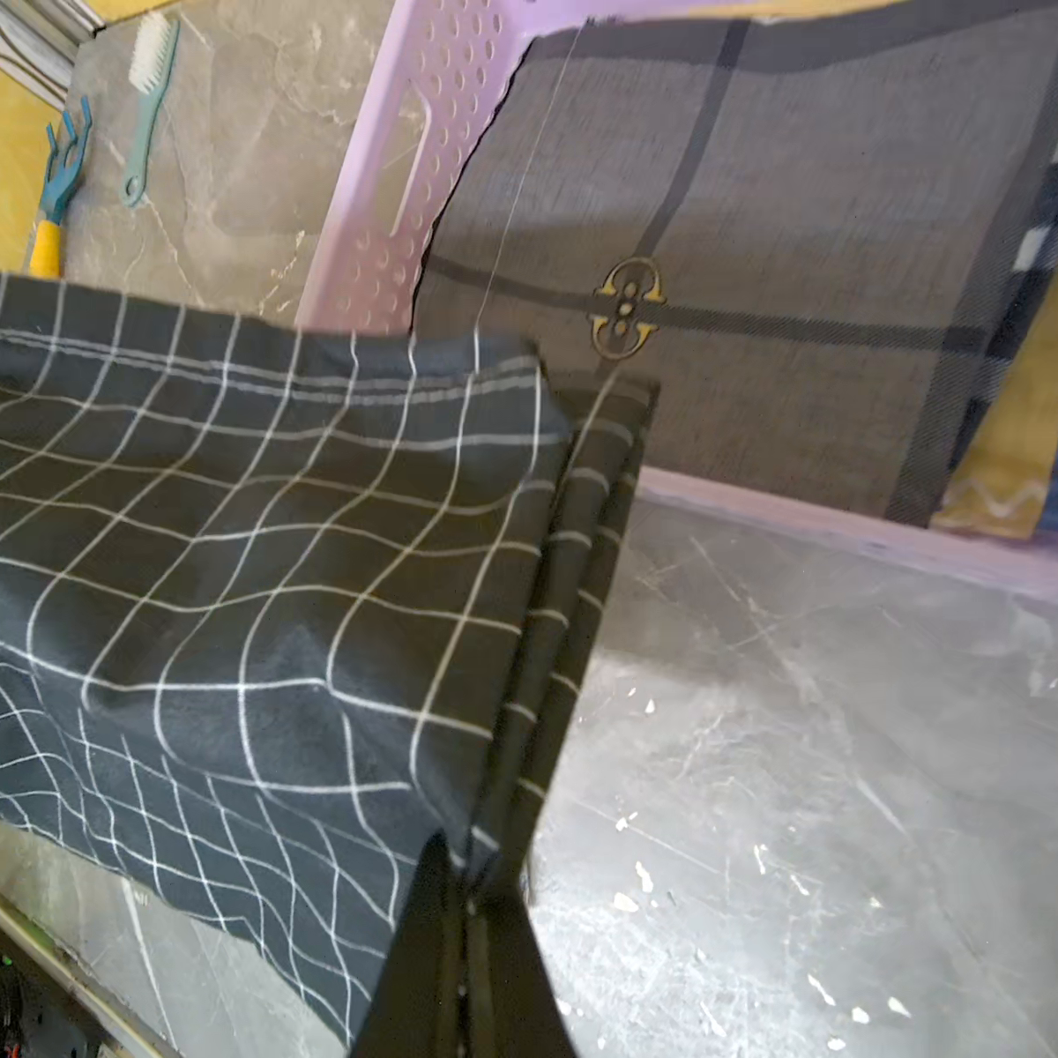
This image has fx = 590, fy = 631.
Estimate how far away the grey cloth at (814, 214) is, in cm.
23.8
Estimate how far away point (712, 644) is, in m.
0.258
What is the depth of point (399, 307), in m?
0.329
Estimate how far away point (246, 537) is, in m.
0.131
